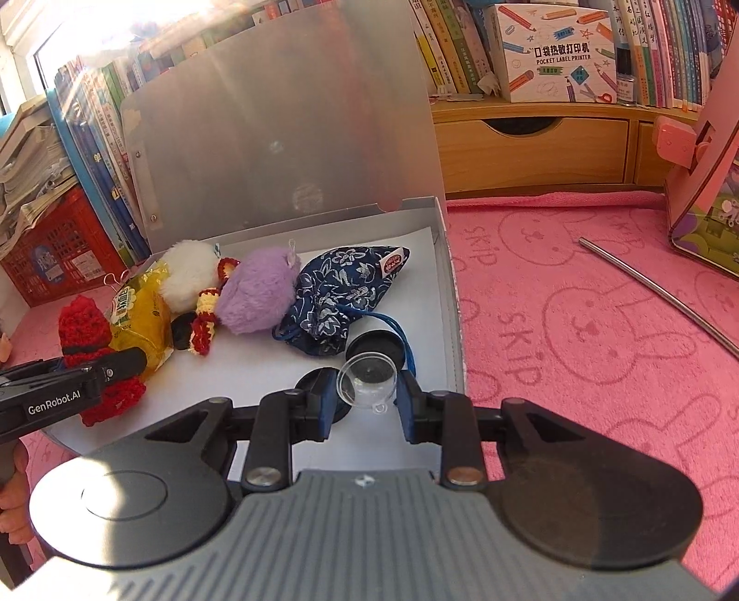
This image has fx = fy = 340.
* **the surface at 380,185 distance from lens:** 0.277 meters
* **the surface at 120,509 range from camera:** 0.039 meters
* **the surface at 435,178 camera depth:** 0.263 meters
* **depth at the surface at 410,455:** 0.149 meters
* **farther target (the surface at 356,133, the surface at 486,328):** the surface at 356,133
